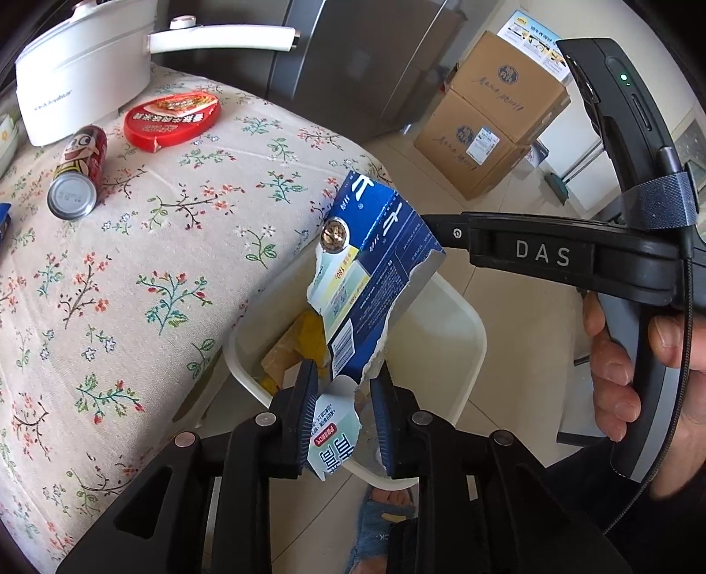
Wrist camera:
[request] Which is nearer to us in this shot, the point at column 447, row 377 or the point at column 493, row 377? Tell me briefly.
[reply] The point at column 447, row 377.
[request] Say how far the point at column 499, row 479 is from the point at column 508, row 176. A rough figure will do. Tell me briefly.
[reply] About 178 centimeters.
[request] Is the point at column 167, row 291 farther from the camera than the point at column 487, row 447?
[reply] yes
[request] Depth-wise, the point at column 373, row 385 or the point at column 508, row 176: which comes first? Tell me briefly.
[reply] The point at column 373, row 385 sits closer.
